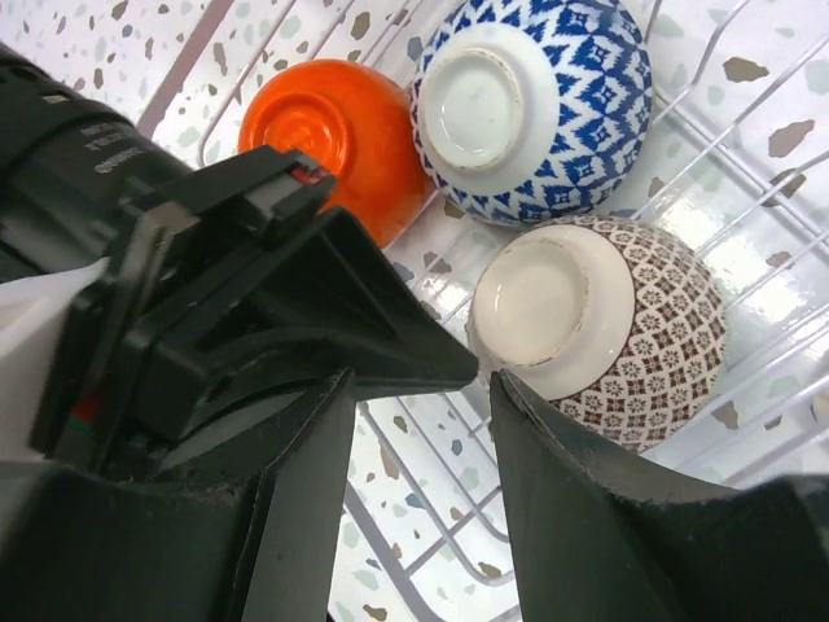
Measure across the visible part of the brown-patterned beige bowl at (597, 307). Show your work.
Physical size ~ 10.2 cm
Opposite edges: (493, 261), (717, 376)
Size in pixels = sqrt((717 - 493)**2 + (376 - 261)**2) = 252 px
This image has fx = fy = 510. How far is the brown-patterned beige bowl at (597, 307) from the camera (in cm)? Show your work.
Depth = focal length * physical size / size in pixels = 510 * 10.2 / 252 = 20.6 cm
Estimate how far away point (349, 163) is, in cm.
24.9
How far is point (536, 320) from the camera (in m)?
0.20
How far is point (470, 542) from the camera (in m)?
0.32
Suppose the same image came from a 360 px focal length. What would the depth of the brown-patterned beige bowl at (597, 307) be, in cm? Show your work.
Depth = focal length * physical size / size in pixels = 360 * 10.2 / 252 = 14.6 cm
